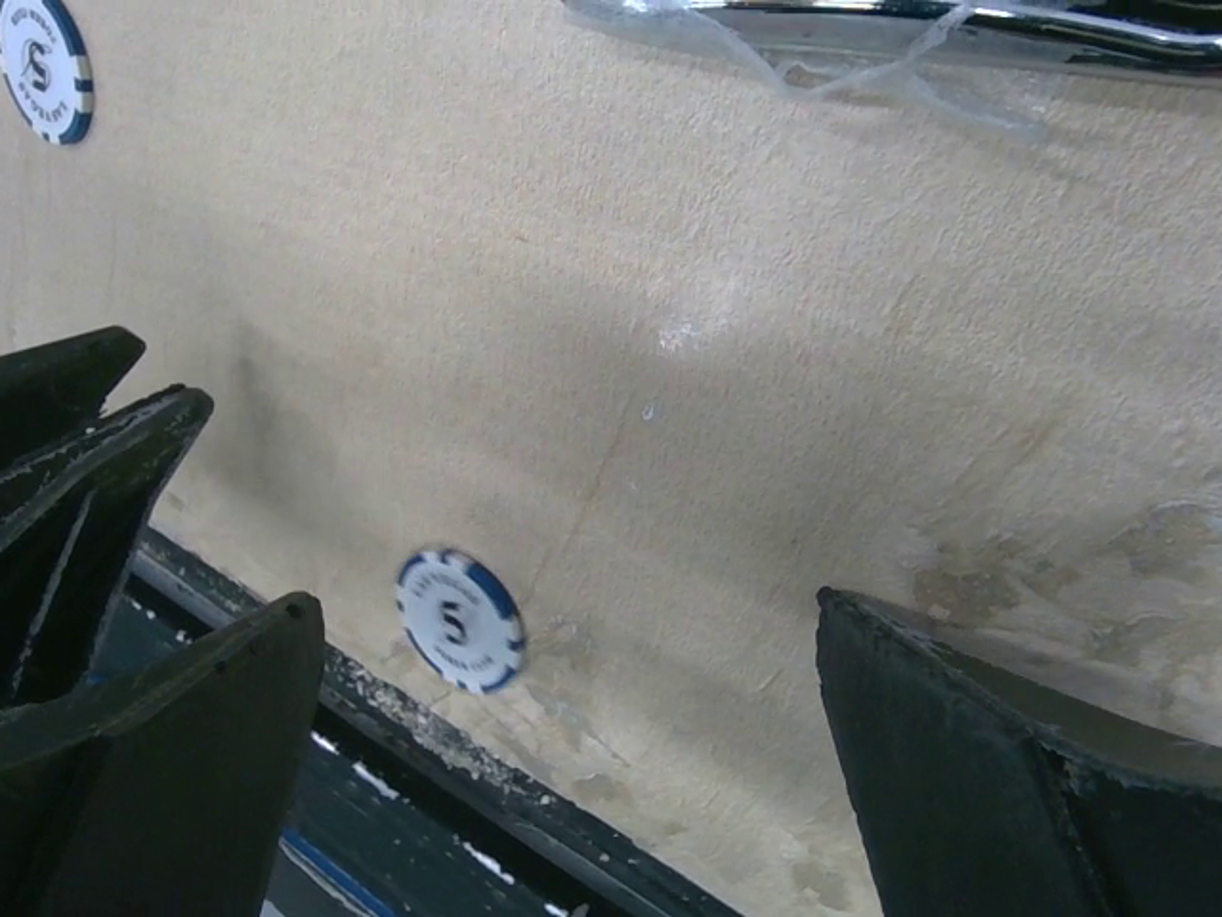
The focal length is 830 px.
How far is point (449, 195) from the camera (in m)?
0.17
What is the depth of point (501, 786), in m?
0.23
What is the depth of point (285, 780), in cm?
12.7
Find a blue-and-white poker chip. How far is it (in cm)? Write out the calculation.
Location: (463, 621)
Edges: (428, 552), (496, 689)
Size in pixels = √((496 − 428)² + (689 − 552)²) = 153 px
Actual size ≈ 4.0 cm
Depth = focal length × actual size ÷ size in pixels = 830 × 4.0 ÷ 153 = 21.7 cm
